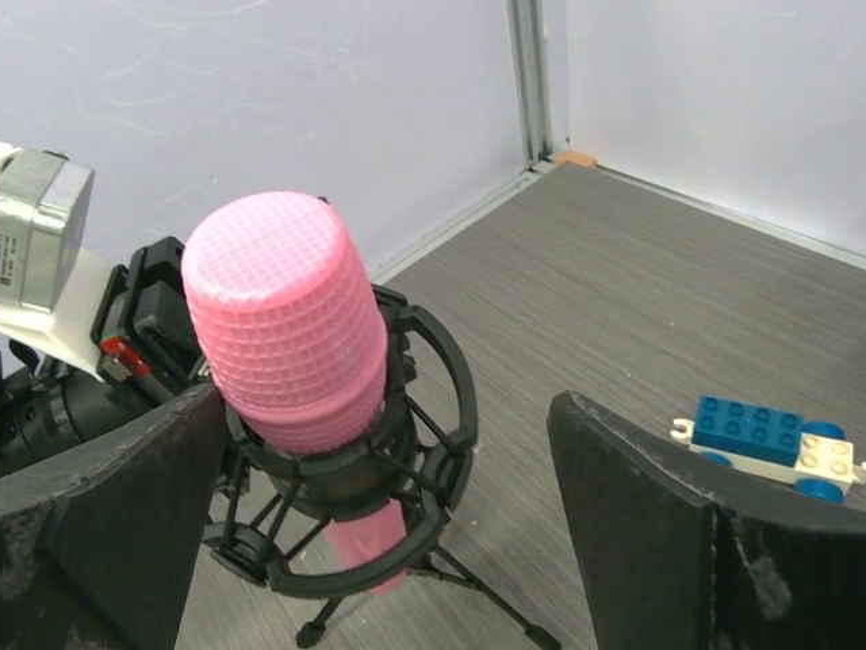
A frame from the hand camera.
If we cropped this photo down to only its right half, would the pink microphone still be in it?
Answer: No.
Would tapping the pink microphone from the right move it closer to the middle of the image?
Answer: No.
